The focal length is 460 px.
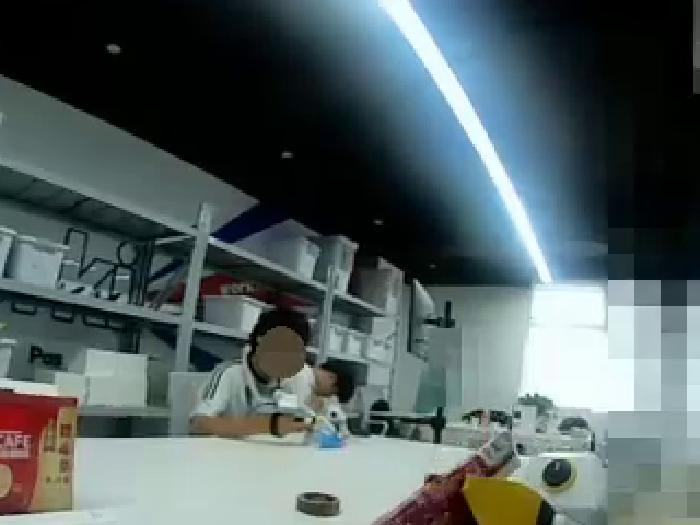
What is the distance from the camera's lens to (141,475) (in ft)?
2.66

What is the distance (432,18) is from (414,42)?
9.70 inches

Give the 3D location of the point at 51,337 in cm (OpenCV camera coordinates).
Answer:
(-187.1, 37.0, 243.8)

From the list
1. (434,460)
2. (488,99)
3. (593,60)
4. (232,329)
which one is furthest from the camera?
(232,329)

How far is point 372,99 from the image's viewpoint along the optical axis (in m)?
2.85

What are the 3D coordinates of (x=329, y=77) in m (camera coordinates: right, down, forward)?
(-0.133, -1.133, 2.662)

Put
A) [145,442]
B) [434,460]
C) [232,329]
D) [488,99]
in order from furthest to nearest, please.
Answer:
[232,329] → [488,99] → [434,460] → [145,442]

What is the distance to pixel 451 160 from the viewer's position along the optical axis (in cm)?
347.7

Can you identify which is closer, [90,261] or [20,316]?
[20,316]

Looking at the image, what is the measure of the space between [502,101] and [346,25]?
1074mm

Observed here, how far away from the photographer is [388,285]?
5226mm

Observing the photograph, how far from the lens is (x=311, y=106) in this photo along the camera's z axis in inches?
116.71

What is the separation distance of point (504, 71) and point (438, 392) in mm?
1868

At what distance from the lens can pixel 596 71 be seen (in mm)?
2197

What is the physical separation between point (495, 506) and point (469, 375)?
5.07m

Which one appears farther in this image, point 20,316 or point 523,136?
point 523,136

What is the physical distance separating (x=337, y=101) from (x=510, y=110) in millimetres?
1093

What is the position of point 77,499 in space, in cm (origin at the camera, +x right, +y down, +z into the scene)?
(-44.5, 34.9, 57.3)

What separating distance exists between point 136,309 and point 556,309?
13.619ft

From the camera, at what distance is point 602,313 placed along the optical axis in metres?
4.38

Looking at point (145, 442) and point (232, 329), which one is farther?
point (232, 329)

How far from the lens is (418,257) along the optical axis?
18.189 feet

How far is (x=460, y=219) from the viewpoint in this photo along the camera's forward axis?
4.48 metres
